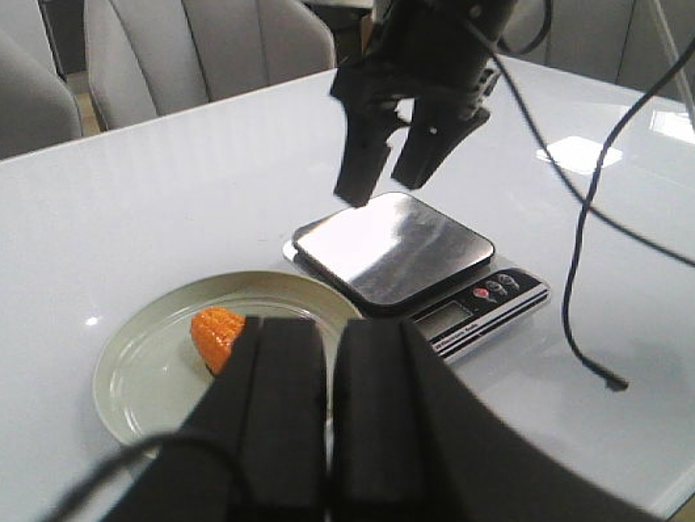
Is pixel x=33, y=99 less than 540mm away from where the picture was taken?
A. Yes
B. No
B
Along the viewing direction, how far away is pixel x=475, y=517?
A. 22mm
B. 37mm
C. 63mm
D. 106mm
C
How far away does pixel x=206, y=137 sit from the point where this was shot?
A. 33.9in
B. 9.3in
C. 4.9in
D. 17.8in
A
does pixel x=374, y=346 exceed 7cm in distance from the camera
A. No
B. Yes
B
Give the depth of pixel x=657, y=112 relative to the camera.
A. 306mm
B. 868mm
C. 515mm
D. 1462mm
B
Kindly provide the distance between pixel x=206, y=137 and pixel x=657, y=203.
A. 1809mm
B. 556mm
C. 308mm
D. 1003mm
B
